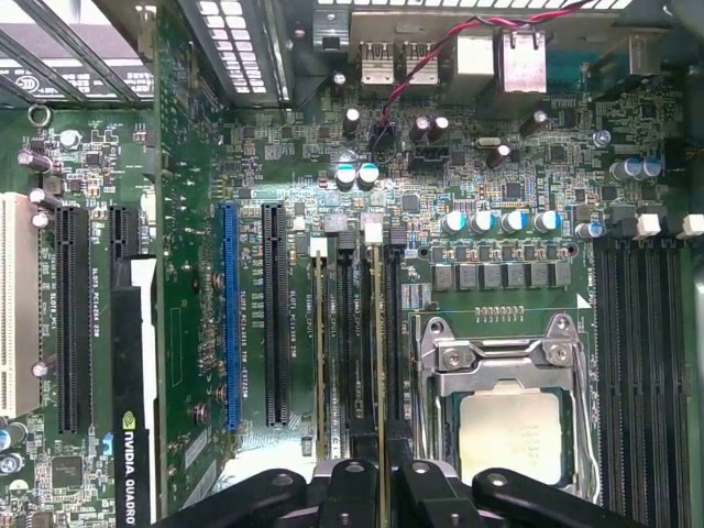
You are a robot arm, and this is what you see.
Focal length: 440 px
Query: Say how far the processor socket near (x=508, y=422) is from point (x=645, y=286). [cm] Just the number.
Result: 8.6
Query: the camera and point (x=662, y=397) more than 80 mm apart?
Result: yes
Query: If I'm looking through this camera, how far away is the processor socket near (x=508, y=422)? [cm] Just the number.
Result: 18.1
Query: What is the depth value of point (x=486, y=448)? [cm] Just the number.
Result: 18.0
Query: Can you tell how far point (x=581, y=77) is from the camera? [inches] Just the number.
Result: 7.5
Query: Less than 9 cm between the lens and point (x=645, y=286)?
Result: no
